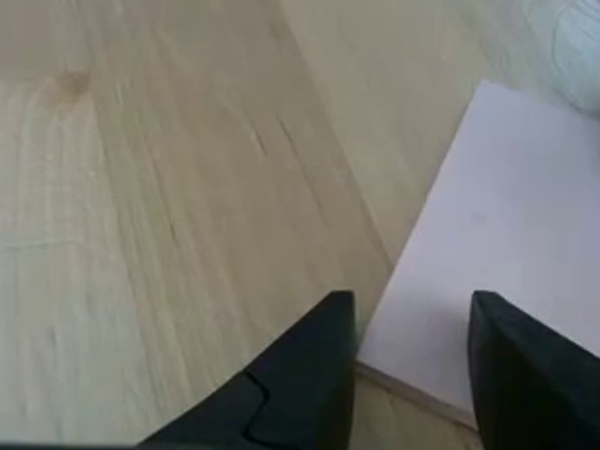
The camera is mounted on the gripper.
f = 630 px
Query: Check whether the distance from the camera to pixel (32,209) is below 8 inches.
Result: yes
Query: How much further from the lens than pixel (320,337) is pixel (482,119) in inches?
Result: 1.4
Query: Camera distance of pixel (244,244) in inches?
Result: 3.2
Query: What distance separates pixel (32,209) from pixel (176,211) in inches?
Result: 0.7
Query: Looking at this photo, what's the depth of pixel (127,139) in inches?
Result: 3.5
Query: depth from camera for pixel (435,213)
Measure in inches.
Result: 3.4
